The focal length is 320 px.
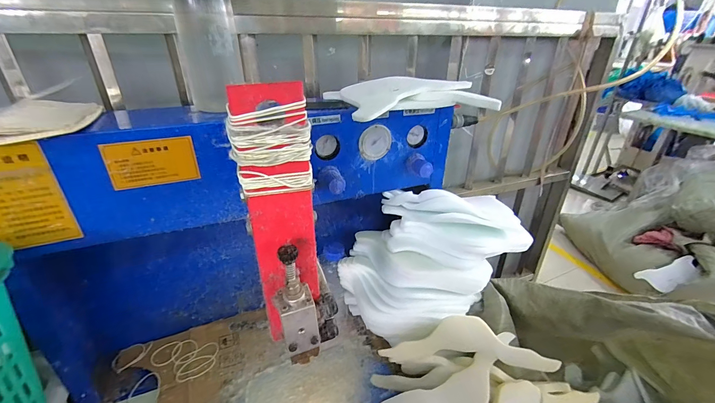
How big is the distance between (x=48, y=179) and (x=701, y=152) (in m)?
2.847

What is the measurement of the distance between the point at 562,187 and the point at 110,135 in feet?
3.580

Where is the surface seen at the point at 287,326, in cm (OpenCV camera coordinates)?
(-7.0, 12.4, 32.3)

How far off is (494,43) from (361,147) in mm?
412

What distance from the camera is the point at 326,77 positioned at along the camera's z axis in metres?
0.726

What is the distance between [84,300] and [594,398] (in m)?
0.854

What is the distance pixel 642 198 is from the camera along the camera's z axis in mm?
2121

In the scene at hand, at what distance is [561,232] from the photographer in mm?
2059

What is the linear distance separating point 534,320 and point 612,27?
743 mm

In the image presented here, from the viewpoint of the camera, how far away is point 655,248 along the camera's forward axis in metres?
1.620

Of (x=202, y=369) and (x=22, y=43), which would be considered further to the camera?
(x=202, y=369)

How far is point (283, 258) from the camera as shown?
11.60 inches

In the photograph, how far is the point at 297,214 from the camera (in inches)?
12.18

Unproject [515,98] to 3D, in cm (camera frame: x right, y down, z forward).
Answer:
(38.1, -24.9, 78.2)

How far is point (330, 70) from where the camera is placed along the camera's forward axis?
2.362 feet

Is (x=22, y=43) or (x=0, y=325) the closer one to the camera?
(x=0, y=325)

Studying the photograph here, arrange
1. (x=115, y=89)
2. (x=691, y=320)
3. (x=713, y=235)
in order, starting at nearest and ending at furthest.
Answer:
(x=115, y=89) < (x=691, y=320) < (x=713, y=235)

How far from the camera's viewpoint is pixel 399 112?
523 millimetres

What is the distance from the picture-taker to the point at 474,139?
79.8 cm

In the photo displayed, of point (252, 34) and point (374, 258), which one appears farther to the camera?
point (374, 258)

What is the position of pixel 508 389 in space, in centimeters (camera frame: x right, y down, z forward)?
(23.5, 29.3, 50.2)

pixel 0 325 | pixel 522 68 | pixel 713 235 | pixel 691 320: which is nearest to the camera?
pixel 0 325

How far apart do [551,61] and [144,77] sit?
2.814 feet
